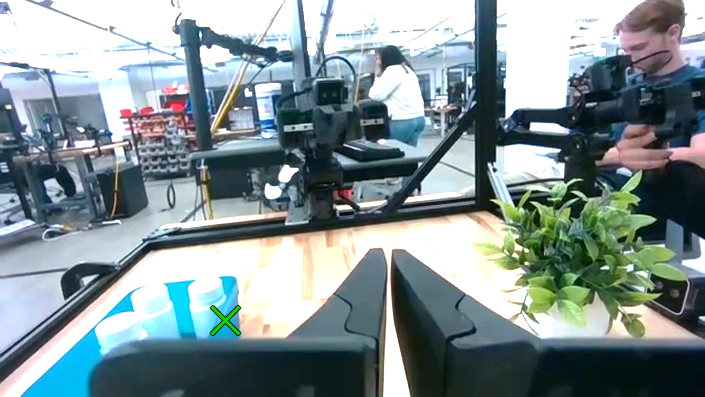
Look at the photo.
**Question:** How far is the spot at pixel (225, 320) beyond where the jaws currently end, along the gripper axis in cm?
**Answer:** 22.9 cm more.

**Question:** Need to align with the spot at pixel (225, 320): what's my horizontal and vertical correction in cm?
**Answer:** Shift it 15.6 cm to the left and 20.2 cm down.

